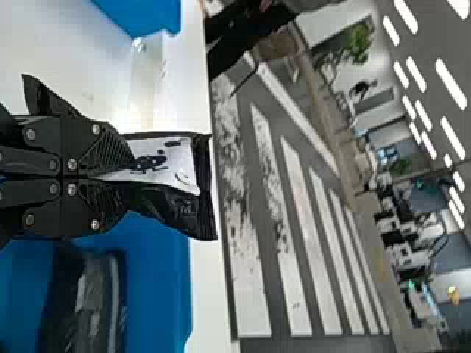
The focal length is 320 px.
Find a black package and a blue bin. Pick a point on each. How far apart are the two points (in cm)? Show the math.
Black package: pixel (83, 319), depth ≈ 24.1 cm
Blue bin: pixel (142, 16), depth ≈ 47.7 cm
Difference in the image plane ≈ 34.9 cm
Depth difference = 47.7 - 24.1 = 23.6 cm
Total distance = sqrt(difference in the image plane^2 + depth difference^2) = sqrt(34.9^2 + 23.6^2) = 42.1 cm
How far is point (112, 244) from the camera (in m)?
0.323
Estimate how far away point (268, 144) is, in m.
3.436
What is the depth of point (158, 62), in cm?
56.6
